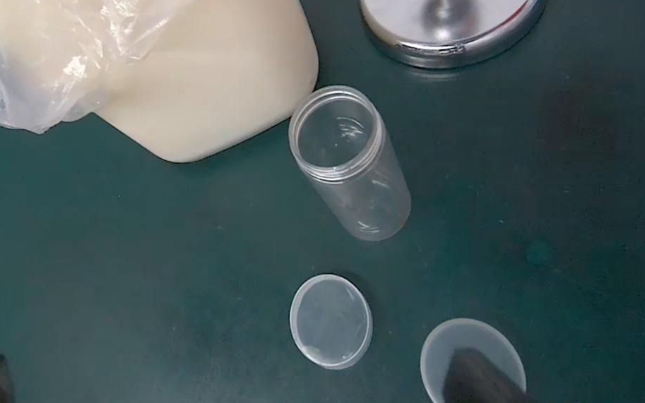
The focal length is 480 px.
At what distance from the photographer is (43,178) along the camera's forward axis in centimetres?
48.2

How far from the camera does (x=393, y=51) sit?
0.41m

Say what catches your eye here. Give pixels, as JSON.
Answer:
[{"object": "lid", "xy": [476, 344]}]

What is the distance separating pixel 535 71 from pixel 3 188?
53.9 cm

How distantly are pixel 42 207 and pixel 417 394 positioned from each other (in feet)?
1.27

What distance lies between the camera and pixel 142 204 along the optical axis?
1.432ft

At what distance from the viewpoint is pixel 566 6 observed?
0.40 metres

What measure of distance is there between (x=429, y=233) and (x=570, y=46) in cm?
17.1

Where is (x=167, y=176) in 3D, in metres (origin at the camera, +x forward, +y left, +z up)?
(0.441, 0.149, 0.022)

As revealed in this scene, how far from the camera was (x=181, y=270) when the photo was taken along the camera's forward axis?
0.40 m

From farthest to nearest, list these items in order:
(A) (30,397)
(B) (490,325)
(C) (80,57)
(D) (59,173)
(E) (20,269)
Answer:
(D) (59,173) > (E) (20,269) > (A) (30,397) > (B) (490,325) > (C) (80,57)

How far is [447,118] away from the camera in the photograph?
393 mm

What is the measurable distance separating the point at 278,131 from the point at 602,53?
0.25 m

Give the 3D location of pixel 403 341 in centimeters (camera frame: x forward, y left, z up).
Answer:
(34.8, -4.8, -8.1)

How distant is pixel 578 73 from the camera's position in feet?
1.25

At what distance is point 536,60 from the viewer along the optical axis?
1.284 feet

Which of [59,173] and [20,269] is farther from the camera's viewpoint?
[59,173]

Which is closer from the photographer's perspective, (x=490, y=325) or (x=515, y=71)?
(x=490, y=325)
